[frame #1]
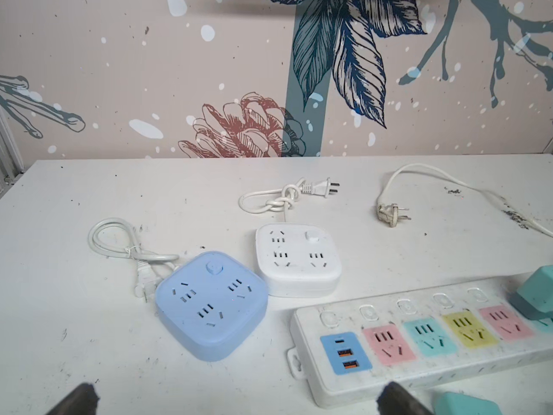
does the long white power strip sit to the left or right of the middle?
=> Right.
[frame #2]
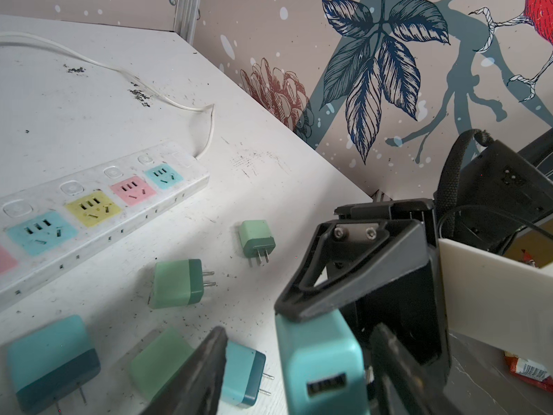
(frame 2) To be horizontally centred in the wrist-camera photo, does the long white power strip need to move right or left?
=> Right.
